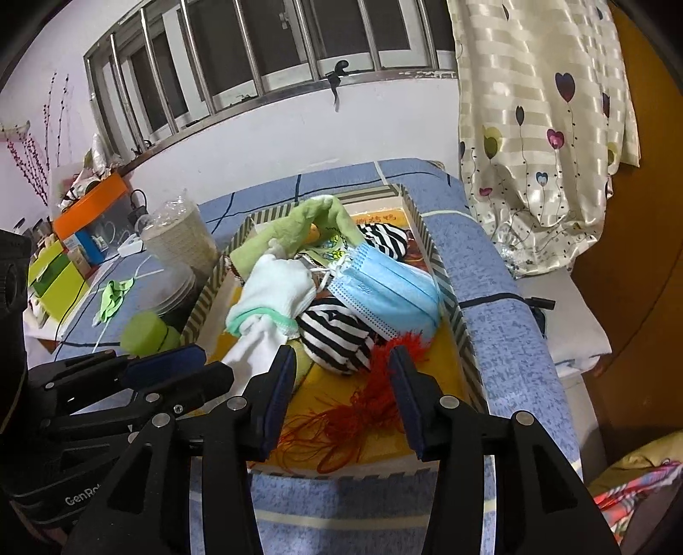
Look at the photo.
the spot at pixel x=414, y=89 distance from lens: 46 cm
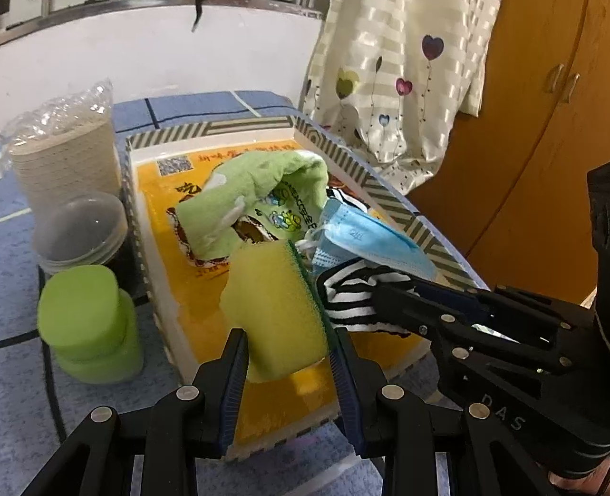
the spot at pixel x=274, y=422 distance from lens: 15 cm
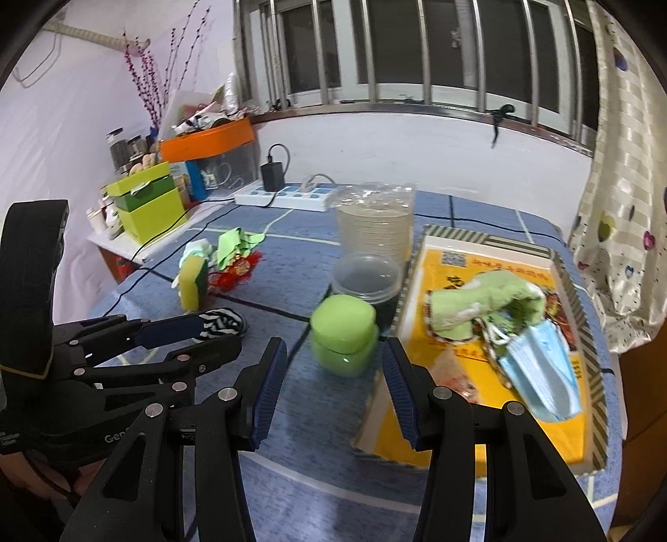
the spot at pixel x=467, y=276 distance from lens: 31 cm
